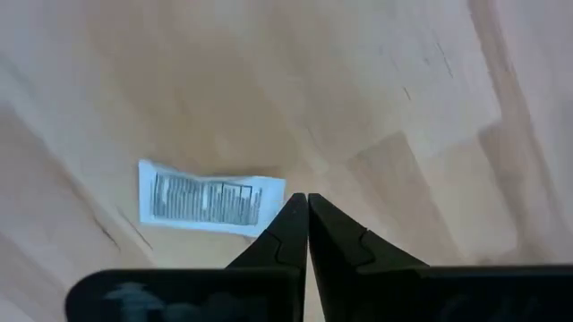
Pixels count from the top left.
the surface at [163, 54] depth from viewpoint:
11 cm
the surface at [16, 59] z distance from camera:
11 cm
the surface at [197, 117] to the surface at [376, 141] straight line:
8 cm
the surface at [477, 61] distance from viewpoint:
12 cm
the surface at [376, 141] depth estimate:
13 cm
